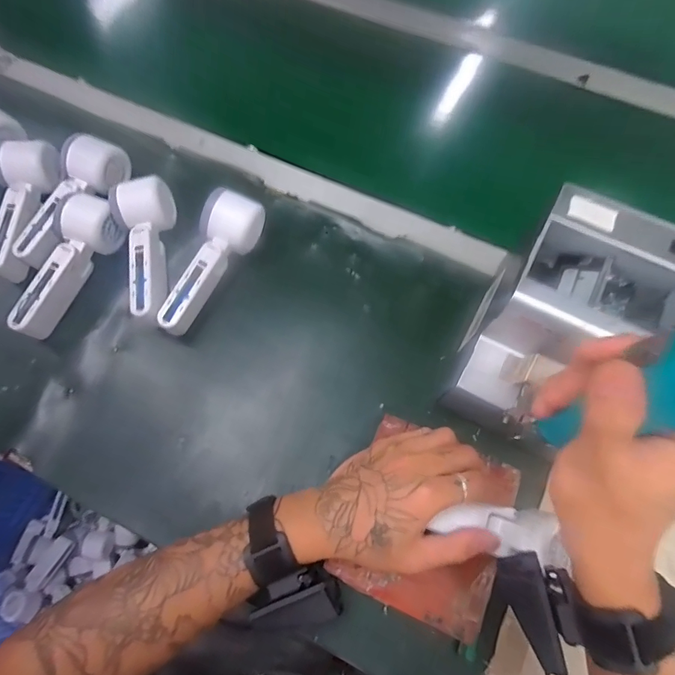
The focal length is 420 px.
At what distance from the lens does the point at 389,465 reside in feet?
1.07

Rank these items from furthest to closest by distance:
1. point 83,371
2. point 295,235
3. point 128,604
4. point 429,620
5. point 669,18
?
point 669,18 → point 295,235 → point 83,371 → point 429,620 → point 128,604

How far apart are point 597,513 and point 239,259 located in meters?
0.39

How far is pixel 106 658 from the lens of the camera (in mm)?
287

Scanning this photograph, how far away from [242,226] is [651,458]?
1.299ft

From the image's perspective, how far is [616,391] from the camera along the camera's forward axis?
0.682 feet

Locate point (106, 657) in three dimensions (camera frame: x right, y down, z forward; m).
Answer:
(-0.162, 0.225, 0.287)

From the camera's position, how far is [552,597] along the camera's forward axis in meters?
0.27

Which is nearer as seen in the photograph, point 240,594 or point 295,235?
point 240,594

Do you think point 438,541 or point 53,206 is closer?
point 438,541

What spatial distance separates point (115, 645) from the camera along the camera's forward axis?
289 mm

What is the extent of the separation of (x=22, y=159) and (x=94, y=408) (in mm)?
281

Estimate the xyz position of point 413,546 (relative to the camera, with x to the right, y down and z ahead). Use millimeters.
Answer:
(55, 153, 309)

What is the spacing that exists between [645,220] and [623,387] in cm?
20.0

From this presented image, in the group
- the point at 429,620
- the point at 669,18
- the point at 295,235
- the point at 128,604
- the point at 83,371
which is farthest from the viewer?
the point at 669,18

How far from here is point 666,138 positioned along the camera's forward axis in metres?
0.53

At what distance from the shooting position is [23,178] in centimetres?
46.0

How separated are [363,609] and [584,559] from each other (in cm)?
20.0

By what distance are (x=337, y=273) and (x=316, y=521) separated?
0.27m

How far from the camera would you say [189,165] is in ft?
1.72

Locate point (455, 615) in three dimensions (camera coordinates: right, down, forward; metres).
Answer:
(0.093, 0.219, 0.332)

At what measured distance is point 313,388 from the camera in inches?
17.31

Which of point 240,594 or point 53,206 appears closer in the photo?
point 240,594
